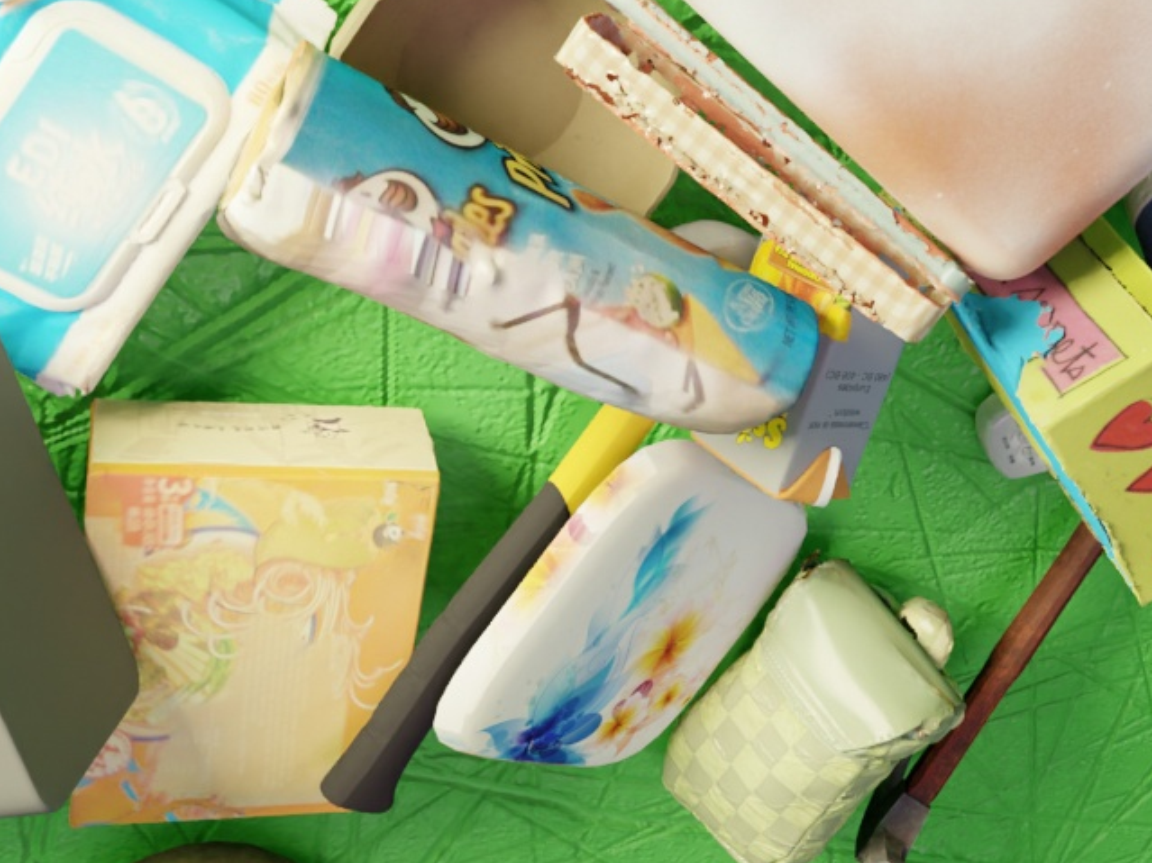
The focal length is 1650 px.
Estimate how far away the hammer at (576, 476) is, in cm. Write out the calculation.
Opposite edges: (732, 226), (356, 811)
Actual size across the view ≈ 31.9 cm
Size in pixels = √((732 − 356)² + (811 − 226)²) = 695 px
Depth = focal length × actual size ÷ size in pixels = 1650 × 31.9 ÷ 695 = 75.7 cm
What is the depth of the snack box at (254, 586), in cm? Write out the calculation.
Opposite edges: (246, 403), (246, 818)
Actual size across the view ≈ 19.2 cm
Size in pixels = 818 − 403 = 415 px
Depth = focal length × actual size ÷ size in pixels = 1650 × 19.2 ÷ 415 = 76.3 cm
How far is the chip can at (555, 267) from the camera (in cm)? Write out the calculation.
Opposite edges: (259, 130), (798, 399)
Actual size across the view ≈ 23.6 cm
Size in pixels = √((798 − 259)² + (399 − 130)²) = 602 px
Depth = focal length × actual size ÷ size in pixels = 1650 × 23.6 ÷ 602 = 64.7 cm
